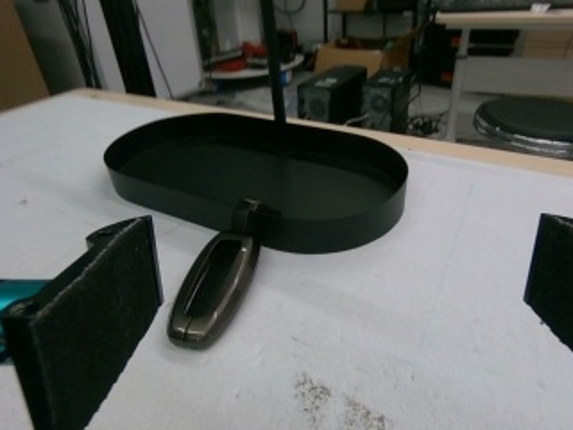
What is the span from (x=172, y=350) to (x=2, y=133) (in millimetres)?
489

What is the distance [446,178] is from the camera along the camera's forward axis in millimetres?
356

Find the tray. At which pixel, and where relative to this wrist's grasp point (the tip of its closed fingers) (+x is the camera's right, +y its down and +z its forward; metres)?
(316, 228), offset (0.008, 0.003, 0.154)

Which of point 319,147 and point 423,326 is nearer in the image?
point 423,326

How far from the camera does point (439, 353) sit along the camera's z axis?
204 mm

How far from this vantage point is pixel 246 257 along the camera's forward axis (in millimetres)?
248

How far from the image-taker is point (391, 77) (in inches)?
68.83

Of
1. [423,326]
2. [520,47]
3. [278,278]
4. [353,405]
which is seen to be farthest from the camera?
[520,47]

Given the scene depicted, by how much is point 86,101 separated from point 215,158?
0.356 m

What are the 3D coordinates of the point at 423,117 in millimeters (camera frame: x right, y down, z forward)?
(741, -528, 2076)

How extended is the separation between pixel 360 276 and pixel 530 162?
27.8cm

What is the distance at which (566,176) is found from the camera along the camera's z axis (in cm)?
36.9

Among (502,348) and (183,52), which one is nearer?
(502,348)

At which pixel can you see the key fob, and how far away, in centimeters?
(212,291), 23.1 centimeters

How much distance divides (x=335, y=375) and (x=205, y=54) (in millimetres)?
2728

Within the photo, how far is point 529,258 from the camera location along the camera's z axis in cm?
25.9

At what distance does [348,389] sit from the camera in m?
0.191

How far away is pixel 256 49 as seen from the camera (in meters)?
2.501

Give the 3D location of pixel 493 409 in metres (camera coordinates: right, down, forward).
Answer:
(0.096, 0.090, 0.176)
